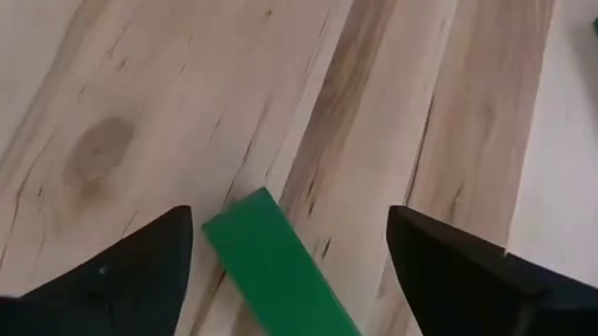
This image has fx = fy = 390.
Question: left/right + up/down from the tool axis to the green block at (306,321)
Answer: Right: 0.2 centimeters; down: 3.1 centimeters

